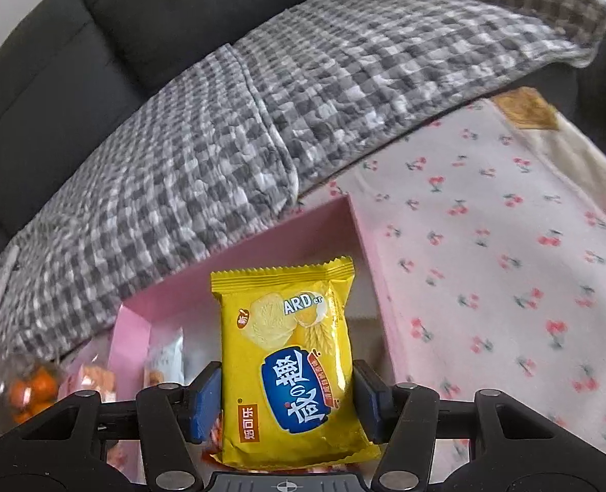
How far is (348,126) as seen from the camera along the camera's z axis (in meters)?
0.330

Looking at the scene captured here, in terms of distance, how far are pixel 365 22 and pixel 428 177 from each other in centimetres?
24.5

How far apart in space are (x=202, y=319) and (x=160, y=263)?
76 millimetres

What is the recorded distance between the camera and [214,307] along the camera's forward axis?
1.103ft

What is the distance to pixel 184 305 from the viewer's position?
34.7cm

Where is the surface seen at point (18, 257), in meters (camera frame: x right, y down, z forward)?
(-0.648, 0.012, 0.697)

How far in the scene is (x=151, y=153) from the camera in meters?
0.465

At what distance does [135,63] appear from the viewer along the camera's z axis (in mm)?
686

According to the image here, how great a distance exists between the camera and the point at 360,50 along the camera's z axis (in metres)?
0.358

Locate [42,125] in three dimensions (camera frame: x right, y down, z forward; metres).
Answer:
(-0.599, -0.296, 0.707)

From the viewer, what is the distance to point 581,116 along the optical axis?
341 mm

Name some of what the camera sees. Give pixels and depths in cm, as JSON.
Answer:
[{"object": "cherry-print tablecloth", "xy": [516, 293], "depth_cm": 21.1}, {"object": "yellow biscuit packet", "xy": [292, 369], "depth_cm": 12.1}]

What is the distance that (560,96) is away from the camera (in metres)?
0.315

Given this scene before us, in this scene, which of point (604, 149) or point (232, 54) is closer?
point (604, 149)

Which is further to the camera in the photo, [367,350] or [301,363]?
[367,350]

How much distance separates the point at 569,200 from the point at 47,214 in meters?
0.895

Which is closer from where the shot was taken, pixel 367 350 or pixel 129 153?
pixel 367 350

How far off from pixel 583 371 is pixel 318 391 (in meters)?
0.158
